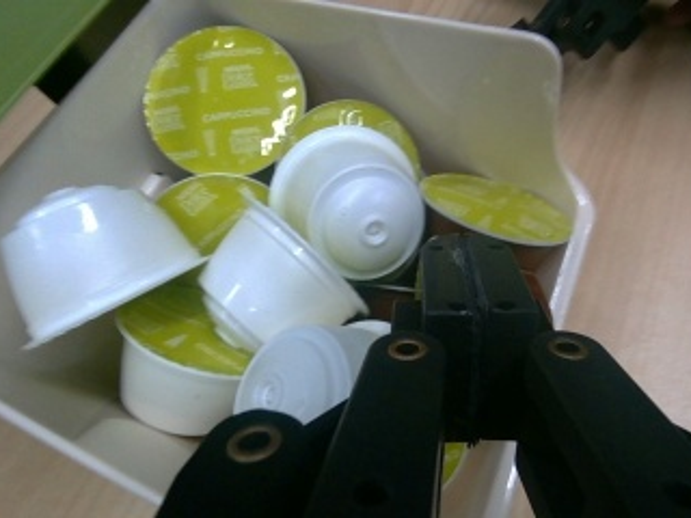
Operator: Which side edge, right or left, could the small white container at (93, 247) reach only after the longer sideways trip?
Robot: Right.
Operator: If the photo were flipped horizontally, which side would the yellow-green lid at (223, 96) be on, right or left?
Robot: Right.
